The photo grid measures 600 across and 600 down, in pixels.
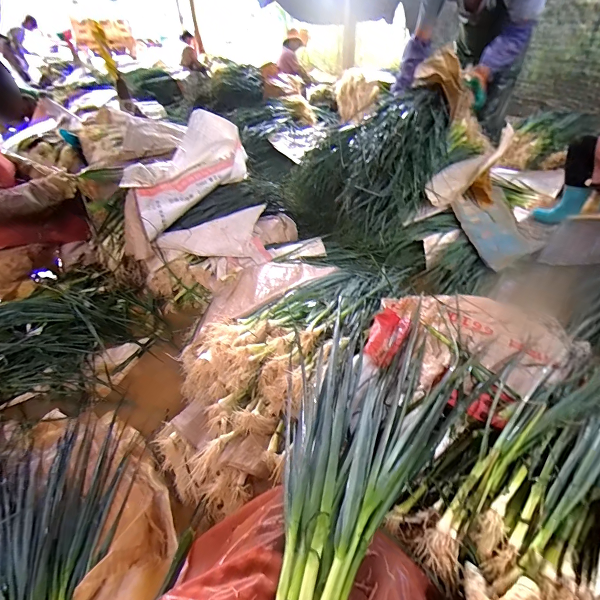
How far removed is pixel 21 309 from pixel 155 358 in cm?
58.5

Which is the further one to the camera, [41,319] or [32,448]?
[41,319]

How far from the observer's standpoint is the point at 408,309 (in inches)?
33.84

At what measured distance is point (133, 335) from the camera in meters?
1.303

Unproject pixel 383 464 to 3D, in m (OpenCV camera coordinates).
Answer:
(0.124, 0.243, 0.503)

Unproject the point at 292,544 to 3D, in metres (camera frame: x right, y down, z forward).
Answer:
(-0.008, 0.293, 0.407)

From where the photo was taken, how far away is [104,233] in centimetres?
150.2

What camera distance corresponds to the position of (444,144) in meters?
1.500

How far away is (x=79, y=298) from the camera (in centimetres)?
135.1

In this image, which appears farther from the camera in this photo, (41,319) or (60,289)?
(60,289)

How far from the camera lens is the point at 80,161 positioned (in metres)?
2.271

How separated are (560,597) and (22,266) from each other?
1.889 meters

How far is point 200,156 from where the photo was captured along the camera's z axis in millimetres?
1433

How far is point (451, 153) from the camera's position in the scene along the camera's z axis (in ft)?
5.225

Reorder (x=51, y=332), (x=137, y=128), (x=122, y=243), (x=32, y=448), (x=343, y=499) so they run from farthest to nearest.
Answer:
1. (x=137, y=128)
2. (x=122, y=243)
3. (x=51, y=332)
4. (x=32, y=448)
5. (x=343, y=499)

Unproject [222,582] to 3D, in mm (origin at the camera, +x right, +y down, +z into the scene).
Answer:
(-98, 359, 432)

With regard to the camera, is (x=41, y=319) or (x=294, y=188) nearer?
(x=41, y=319)

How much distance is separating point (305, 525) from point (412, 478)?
0.250m

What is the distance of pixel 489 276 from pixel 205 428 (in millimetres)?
1290

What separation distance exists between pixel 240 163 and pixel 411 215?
2.553 ft

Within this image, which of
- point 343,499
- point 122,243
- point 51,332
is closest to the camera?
point 343,499

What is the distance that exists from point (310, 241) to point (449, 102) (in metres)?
0.899

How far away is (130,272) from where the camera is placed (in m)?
1.466
